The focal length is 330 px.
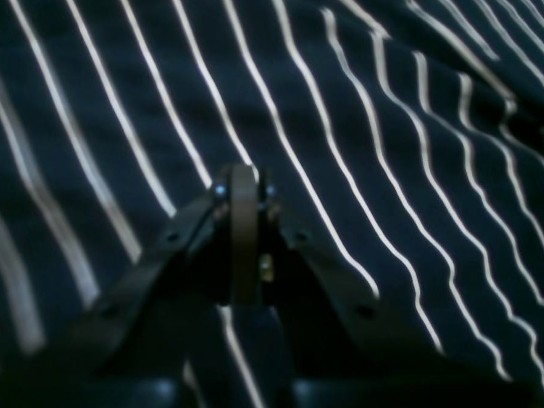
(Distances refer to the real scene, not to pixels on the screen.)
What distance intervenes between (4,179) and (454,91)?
270 mm

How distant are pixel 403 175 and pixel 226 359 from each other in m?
0.150

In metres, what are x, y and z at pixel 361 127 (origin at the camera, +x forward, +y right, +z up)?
(0.206, 0.054, 0.047)

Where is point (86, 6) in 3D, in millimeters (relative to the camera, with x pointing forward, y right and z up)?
(176, -105, 112)

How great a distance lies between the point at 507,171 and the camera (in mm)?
230

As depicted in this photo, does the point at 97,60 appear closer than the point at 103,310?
No

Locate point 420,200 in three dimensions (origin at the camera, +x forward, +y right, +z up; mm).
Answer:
(213, 91, 2)

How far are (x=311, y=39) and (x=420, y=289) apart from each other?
16.3 centimetres

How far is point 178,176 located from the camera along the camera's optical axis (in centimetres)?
17.1

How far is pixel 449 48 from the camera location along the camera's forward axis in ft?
0.756

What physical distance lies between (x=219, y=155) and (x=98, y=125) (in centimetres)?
6.6

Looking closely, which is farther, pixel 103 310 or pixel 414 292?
pixel 414 292

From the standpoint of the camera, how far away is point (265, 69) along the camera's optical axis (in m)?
0.195

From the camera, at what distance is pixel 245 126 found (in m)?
0.188

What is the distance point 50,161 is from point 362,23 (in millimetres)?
205

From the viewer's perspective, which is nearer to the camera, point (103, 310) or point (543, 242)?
point (103, 310)

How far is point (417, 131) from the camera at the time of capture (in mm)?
216

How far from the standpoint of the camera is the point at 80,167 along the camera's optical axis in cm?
15.8

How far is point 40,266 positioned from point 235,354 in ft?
0.338

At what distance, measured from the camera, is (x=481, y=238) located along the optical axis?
218mm

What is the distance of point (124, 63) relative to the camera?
0.578 feet
